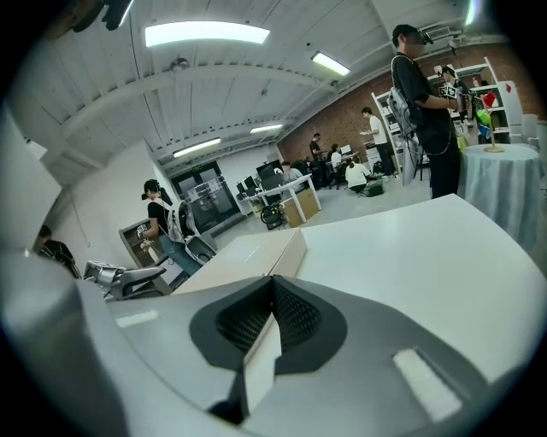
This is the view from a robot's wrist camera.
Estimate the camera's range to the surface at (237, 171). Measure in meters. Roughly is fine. ~4.97 meters.
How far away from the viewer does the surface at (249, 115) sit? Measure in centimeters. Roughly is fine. ~308 centimeters.
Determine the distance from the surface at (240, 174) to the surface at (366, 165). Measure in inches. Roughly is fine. ~176 inches.
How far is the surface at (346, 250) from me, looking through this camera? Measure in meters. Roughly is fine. ~0.26 meters.
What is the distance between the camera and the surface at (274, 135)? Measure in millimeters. ~4990 millimeters.
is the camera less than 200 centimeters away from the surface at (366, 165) No.
